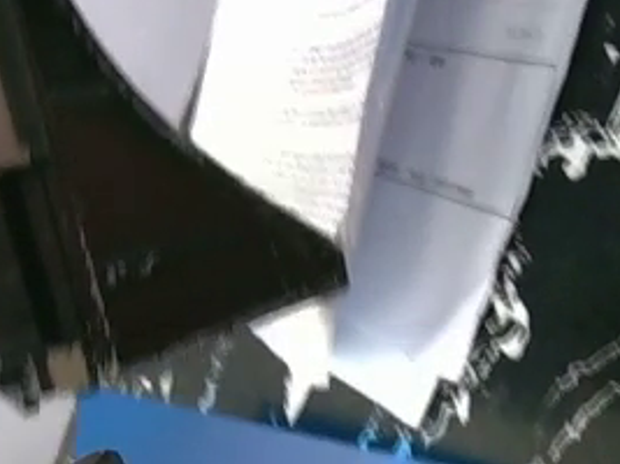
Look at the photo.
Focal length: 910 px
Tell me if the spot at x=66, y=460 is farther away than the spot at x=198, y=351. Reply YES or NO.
YES

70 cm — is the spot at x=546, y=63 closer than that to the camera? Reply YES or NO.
YES

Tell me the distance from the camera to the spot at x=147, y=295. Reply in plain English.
I'd estimate 21.6 cm.

